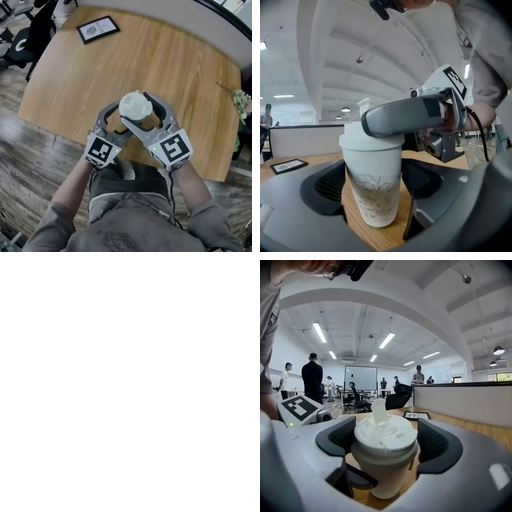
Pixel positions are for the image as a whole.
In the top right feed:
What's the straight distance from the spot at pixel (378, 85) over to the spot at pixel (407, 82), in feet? 6.3ft
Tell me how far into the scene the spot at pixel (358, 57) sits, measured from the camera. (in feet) 7.1ft
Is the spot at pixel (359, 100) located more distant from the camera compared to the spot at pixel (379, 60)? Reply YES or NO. YES
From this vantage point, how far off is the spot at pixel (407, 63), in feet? 9.2ft
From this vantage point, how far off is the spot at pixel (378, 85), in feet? 14.8ft
